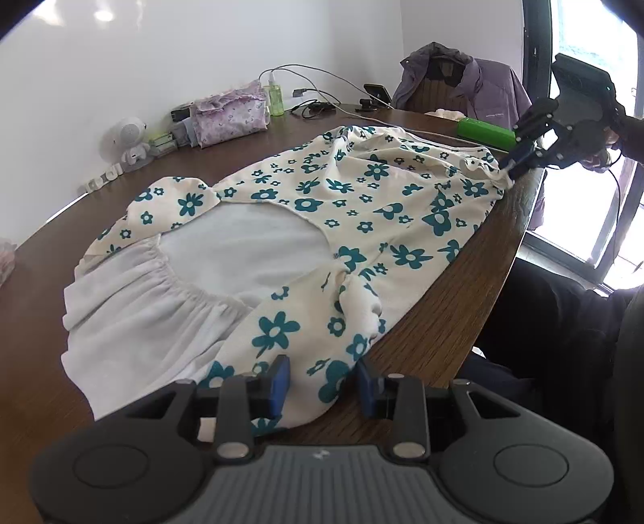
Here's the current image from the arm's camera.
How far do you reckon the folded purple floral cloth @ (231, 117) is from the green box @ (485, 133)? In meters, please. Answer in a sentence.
The segment joining the folded purple floral cloth @ (231, 117) and the green box @ (485, 133) has a length of 0.514 meters.
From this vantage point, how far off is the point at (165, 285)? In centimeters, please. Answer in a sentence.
Looking through the camera, the point at (165, 285) is about 23.6 centimeters away.
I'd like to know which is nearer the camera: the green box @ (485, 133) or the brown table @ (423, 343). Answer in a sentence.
Of the green box @ (485, 133) and the brown table @ (423, 343), the camera is closer to the brown table.
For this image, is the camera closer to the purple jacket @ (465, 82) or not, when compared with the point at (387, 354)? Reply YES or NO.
NO
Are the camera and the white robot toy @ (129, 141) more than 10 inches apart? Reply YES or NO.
YES
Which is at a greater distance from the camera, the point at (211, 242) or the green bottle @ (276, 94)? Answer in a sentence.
Between the point at (211, 242) and the green bottle @ (276, 94), the object deeper in the scene is the green bottle @ (276, 94).
